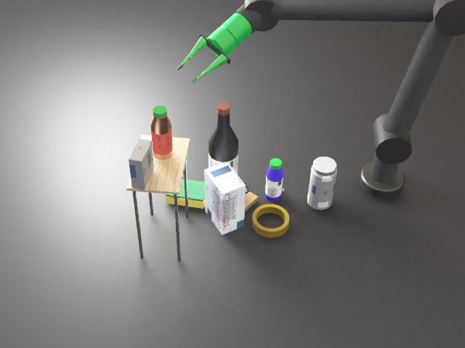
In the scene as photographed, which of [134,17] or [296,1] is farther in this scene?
[134,17]

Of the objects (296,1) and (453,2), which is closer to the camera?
(453,2)

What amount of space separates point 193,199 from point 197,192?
0.084 feet

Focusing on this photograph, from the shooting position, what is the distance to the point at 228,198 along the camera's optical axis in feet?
5.559

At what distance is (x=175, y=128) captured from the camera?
207.4 centimetres

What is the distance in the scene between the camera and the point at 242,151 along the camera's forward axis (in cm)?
200.6

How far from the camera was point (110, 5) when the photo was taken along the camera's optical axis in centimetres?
256.5

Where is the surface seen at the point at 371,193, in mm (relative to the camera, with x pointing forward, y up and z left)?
(1880, -54, -377)

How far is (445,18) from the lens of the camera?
1492 mm

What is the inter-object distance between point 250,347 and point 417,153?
0.817m

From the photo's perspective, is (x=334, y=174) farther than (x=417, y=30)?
No

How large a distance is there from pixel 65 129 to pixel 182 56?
0.506 meters

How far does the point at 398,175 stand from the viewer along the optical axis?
6.222 feet

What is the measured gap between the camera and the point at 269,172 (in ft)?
5.926

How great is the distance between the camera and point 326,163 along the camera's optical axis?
1770mm

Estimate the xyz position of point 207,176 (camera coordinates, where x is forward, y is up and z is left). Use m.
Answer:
(1.728, -0.006, 0.062)

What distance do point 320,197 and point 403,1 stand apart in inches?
21.20

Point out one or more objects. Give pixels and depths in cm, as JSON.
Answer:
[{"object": "jar", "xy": [322, 183], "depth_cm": 177.0}, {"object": "bottle", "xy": [161, 133], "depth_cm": 153.7}]
